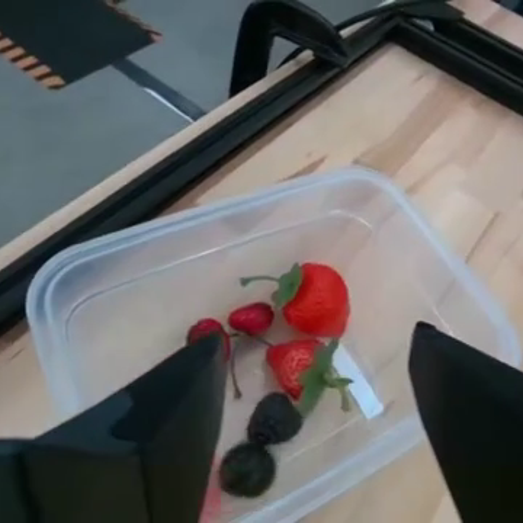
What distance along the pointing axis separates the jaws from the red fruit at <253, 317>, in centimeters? Roughly 13.8 cm ahead of the tips.
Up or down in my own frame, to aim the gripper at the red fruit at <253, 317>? Go down.
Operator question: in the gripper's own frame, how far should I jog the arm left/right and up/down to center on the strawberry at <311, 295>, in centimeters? Move 1.1 cm right and 4.8 cm down.
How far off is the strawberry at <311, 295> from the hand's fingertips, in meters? Estimated at 0.149 m.
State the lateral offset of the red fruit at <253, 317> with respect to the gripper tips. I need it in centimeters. Just about 2.1 cm left.
